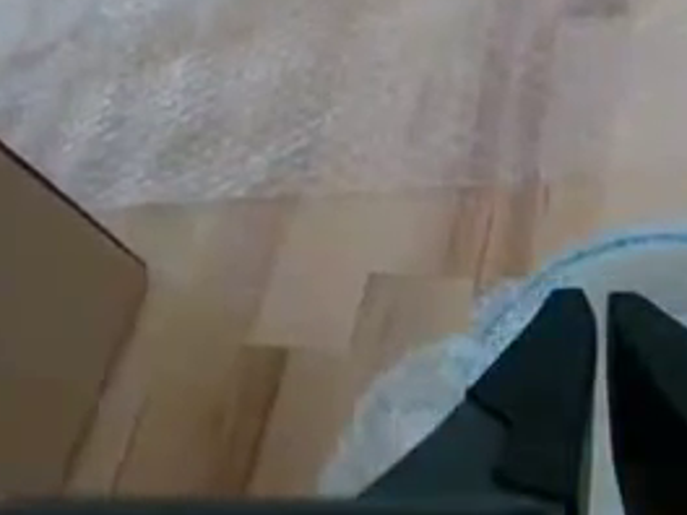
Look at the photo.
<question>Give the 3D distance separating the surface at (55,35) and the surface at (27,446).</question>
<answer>About 262 millimetres</answer>
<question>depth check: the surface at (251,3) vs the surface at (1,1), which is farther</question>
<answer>The surface at (1,1)</answer>
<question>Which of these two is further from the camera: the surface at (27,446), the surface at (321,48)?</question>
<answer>The surface at (321,48)</answer>
